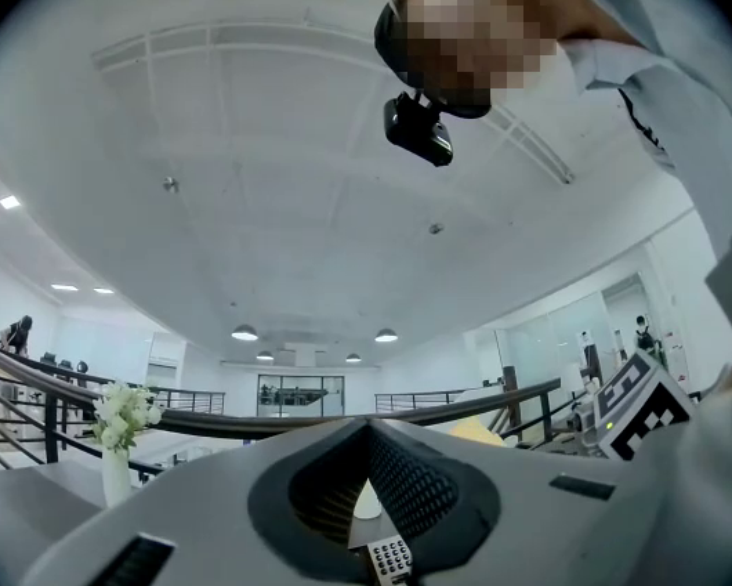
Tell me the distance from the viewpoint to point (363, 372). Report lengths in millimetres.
6867

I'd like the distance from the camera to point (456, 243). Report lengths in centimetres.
356.9

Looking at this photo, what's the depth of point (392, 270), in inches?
165.2

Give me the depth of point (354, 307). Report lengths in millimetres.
5449

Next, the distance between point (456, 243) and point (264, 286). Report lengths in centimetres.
401.9

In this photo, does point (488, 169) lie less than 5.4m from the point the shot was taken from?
Yes

